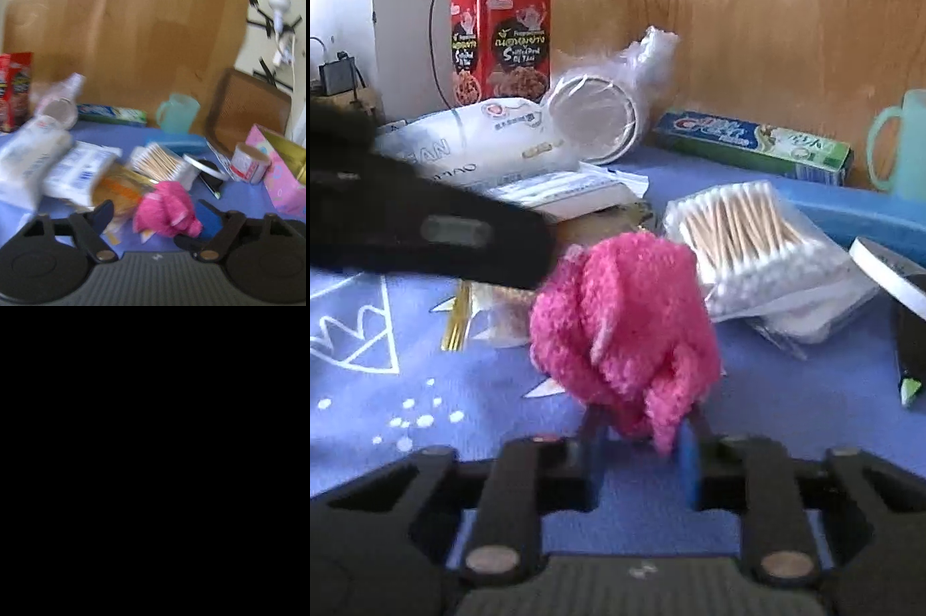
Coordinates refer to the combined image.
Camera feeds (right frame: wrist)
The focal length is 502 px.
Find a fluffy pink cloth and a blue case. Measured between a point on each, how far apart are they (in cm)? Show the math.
Fluffy pink cloth: at (624, 331), depth ≈ 13.3 cm
Blue case: at (887, 216), depth ≈ 27.5 cm
Gap across the image ≈ 16.6 cm
Depth gap = 27.5 - 13.3 = 14.2 cm
Total distance = √(gap across the image² + depth gap²) = √(16.6² + 14.2²) = 21.8 cm
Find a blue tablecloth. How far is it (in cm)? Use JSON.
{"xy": [822, 424], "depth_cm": 16.8}
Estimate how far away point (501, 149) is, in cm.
30.6
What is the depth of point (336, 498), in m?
0.066
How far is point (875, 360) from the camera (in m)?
0.196
